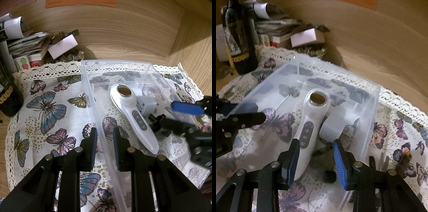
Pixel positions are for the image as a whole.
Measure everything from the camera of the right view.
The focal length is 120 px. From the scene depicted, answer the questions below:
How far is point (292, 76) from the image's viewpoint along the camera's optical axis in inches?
10.54

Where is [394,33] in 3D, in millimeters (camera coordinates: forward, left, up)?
(210, -186, 189)

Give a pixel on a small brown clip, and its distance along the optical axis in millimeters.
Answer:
[403,162], 164 millimeters

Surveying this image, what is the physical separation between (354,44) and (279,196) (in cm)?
37.5

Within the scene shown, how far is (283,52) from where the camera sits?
0.268 m

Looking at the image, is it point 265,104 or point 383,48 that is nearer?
point 265,104

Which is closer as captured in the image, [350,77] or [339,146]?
[339,146]

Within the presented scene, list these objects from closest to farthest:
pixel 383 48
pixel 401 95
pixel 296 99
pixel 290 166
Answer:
pixel 290 166 < pixel 296 99 < pixel 383 48 < pixel 401 95

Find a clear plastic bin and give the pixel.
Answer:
(363, 128)

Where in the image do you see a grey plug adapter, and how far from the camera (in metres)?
(331, 127), 0.157 metres

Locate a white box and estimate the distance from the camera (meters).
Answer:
(305,35), 0.252 meters

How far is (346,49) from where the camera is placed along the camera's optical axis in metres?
0.307

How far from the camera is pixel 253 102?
14.2 centimetres

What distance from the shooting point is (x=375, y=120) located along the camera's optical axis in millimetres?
224

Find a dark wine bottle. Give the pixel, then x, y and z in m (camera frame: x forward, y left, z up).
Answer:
(238,38), at (0.195, 0.200, 0.172)

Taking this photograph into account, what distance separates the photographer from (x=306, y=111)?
177 millimetres

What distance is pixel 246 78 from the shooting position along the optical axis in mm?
250

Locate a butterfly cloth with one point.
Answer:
(418, 132)

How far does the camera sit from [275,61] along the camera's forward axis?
0.279 m

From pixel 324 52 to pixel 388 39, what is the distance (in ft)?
0.590

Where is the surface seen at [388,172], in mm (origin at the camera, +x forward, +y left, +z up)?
(65, -50, -47)

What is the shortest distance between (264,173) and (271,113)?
0.152m

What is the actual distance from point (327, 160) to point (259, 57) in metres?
0.331
